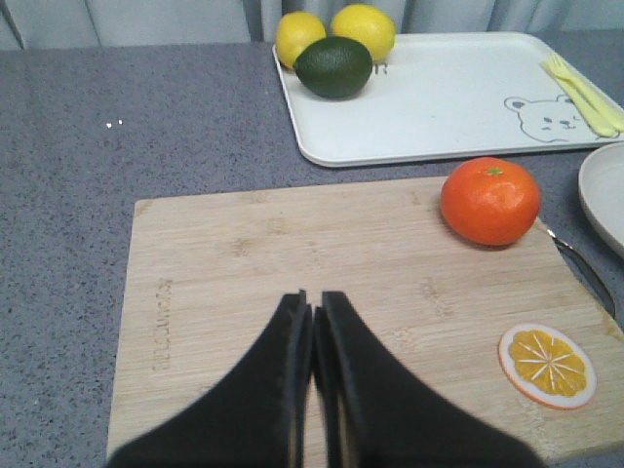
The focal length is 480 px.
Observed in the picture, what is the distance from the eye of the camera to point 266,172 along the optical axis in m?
0.449

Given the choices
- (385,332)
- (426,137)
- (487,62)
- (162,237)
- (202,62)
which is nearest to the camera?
(385,332)

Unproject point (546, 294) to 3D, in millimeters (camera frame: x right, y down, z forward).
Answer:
(168, 60, 347)

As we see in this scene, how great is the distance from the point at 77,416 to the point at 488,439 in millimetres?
285

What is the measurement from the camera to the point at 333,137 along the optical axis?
49.0 cm

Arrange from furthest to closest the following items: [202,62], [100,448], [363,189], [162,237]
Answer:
[202,62] → [363,189] → [162,237] → [100,448]

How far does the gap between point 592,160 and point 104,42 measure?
22.73 inches

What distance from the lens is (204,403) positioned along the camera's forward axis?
7.1cm

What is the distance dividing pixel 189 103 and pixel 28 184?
0.181 m

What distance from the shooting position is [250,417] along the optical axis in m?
0.067

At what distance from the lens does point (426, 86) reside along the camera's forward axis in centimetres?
57.8

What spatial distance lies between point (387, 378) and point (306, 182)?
1.205ft

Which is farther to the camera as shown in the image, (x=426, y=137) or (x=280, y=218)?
(x=426, y=137)

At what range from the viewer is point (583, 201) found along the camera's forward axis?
1.349ft

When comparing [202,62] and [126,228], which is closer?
[126,228]

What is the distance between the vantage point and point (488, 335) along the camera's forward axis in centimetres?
31.9

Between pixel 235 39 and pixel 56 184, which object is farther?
pixel 235 39

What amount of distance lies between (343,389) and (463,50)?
0.660 meters

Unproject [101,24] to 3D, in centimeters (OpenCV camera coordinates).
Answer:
(-26.3, -23.3, 60.0)

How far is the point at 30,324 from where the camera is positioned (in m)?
0.321

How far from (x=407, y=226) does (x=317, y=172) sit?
110 millimetres

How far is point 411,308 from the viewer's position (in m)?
0.331

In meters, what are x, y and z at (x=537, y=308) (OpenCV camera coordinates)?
(0.158, 0.068, 0.338)
